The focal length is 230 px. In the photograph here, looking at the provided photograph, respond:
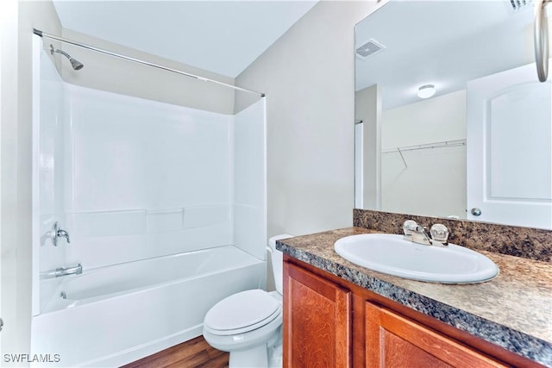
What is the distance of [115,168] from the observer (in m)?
2.17

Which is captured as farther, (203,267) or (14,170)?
(203,267)

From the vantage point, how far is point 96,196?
2.08 metres

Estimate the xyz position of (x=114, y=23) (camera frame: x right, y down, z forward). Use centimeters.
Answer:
(-134, -133, 188)

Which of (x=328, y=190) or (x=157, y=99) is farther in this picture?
(x=157, y=99)

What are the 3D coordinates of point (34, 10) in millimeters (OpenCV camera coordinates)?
(-1426, -1026, 1344)

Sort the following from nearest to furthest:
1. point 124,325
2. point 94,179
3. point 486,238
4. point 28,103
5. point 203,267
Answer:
1. point 486,238
2. point 28,103
3. point 124,325
4. point 94,179
5. point 203,267

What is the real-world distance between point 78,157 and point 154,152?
61cm

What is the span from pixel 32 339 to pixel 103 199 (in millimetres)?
1139

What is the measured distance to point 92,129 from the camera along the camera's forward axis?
208 cm

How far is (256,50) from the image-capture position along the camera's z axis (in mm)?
2191

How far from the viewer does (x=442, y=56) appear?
1.04 metres

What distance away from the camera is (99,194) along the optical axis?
2092mm

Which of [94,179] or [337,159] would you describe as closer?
[337,159]

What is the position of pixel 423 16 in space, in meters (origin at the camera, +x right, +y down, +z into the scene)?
(0.73, -0.83, 1.12)

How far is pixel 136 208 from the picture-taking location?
227cm

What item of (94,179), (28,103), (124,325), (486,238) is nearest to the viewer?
(486,238)

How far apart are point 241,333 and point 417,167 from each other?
1.25 metres

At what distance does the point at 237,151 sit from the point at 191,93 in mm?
828

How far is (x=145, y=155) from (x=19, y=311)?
60.4 inches

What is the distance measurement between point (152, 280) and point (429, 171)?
2.46 metres

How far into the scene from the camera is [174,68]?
2.49 metres

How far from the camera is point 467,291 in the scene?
0.53 meters
